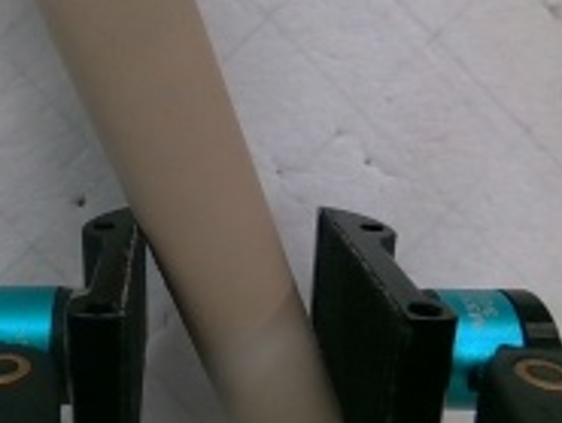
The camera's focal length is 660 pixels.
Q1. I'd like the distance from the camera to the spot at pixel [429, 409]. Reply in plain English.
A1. It's 72 mm away.

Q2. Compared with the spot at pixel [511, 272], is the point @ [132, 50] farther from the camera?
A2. no

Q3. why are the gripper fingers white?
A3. They aren't white, they're black.

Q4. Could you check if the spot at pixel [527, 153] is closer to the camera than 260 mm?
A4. yes

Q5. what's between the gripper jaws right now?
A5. A long, smooth beige bar-like object is between the two jaws.

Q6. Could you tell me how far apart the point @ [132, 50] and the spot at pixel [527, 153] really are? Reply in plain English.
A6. It's about 80 mm.

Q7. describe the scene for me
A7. A two-finger gripper with black jaws and teal metallic parts on either side is seen over a pale, whitish surface with faint lines and small marks. A long, smooth beige object runs diagonally from the upper left down between the jaws.

